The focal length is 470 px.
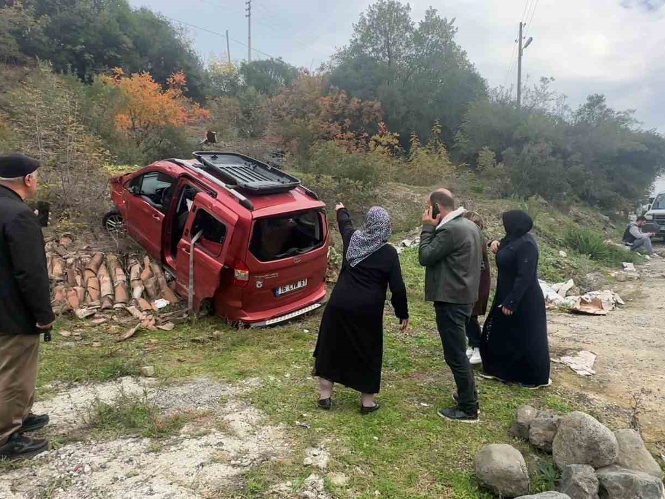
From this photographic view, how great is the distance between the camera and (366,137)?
71.3 ft

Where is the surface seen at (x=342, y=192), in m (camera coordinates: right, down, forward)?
(0.29, -1.57, 12.96)

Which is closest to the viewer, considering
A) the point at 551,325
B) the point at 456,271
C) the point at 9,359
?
the point at 9,359

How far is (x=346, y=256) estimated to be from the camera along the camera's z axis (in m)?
3.72

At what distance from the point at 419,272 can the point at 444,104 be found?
17181 mm

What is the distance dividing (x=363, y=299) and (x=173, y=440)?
5.61 ft

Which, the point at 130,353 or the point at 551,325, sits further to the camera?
the point at 551,325

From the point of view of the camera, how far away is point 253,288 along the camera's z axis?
18.6ft

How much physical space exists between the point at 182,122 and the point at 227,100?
8.50m

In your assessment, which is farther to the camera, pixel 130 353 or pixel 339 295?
pixel 130 353

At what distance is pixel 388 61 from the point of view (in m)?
25.2

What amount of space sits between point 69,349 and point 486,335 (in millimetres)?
4386

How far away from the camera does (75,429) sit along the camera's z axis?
3449mm

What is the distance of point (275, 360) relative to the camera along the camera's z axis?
503 cm

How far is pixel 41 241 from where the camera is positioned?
3.09 m

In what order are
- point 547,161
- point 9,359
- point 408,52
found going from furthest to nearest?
1. point 408,52
2. point 547,161
3. point 9,359

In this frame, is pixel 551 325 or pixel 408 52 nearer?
pixel 551 325

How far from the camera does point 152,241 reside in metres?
6.92

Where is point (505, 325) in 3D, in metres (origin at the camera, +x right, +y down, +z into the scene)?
(1.64, 0.72, 4.37)

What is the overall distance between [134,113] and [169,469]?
1439 centimetres

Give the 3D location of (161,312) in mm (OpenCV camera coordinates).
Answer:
(-2287, 848, 6309)

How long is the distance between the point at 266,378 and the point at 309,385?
17.7 inches

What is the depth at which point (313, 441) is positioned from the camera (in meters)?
3.42
